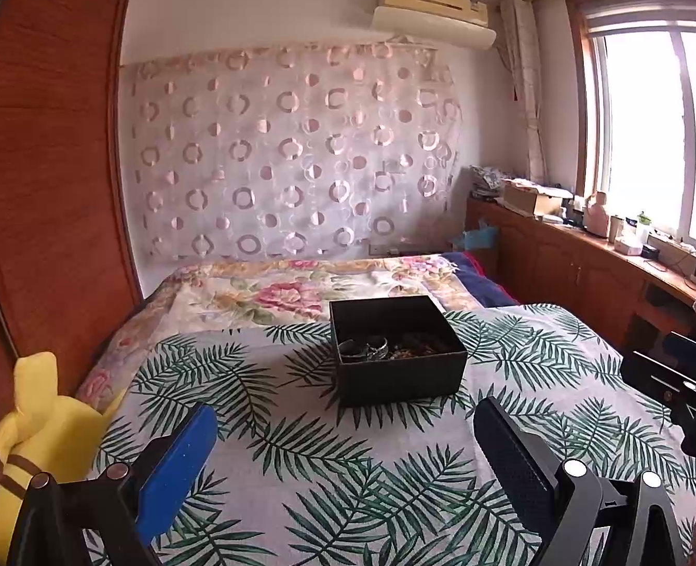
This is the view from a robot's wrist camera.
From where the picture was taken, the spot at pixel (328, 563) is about 153 mm away.
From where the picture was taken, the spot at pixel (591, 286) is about 1177 mm away.
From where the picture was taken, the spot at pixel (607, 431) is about 229 mm away.
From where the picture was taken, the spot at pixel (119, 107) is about 1527 mm away.
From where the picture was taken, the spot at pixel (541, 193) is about 1525 mm away.
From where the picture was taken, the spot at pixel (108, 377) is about 619 mm away.
